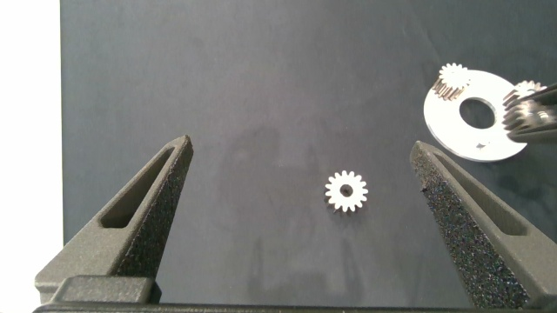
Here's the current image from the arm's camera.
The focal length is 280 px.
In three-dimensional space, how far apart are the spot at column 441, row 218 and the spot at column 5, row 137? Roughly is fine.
585 millimetres
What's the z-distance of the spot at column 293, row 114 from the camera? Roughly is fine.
416 millimetres
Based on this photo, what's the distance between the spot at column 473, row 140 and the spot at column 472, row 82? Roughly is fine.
94 millimetres
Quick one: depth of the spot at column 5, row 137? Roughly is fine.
432 millimetres
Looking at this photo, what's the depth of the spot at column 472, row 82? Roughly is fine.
410 millimetres
